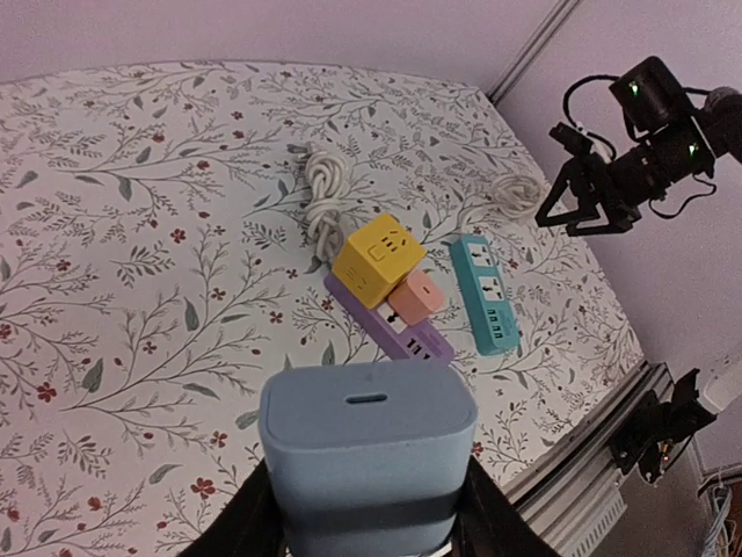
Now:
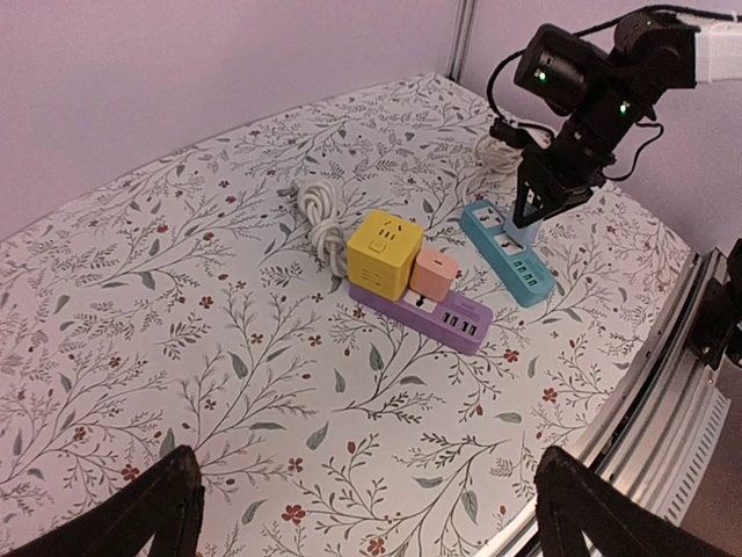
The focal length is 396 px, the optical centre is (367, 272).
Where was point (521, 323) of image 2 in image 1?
[474, 370]
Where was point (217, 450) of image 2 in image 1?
[143, 398]
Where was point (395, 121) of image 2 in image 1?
[426, 120]
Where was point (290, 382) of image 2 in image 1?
[238, 352]
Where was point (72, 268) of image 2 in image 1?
[50, 144]
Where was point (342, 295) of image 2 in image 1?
[317, 280]
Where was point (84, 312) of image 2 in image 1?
[47, 198]
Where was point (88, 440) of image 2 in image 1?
[12, 341]
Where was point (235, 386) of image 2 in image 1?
[181, 338]
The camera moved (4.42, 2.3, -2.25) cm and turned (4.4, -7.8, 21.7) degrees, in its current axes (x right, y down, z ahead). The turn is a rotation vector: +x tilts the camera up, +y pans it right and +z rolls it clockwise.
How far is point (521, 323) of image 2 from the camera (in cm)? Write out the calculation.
In image 1: (474, 370)
Lens distortion: too large to triangulate
Depth ≈ 44.1 cm
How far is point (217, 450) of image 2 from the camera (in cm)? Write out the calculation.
In image 1: (143, 398)
Lens distortion: too large to triangulate
Depth ≈ 32.6 cm
